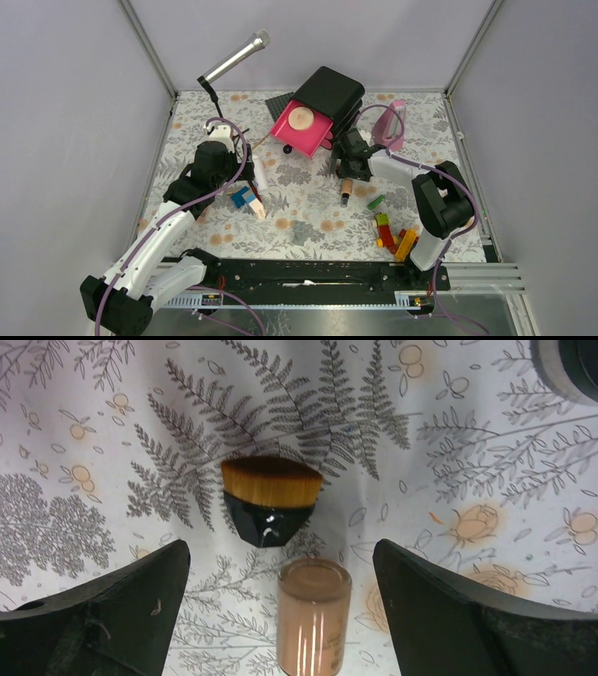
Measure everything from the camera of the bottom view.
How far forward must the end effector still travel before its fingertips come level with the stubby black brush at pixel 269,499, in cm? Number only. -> 1
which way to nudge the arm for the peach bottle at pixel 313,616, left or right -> right
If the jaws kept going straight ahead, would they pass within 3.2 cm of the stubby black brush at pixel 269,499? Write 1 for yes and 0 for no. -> 1
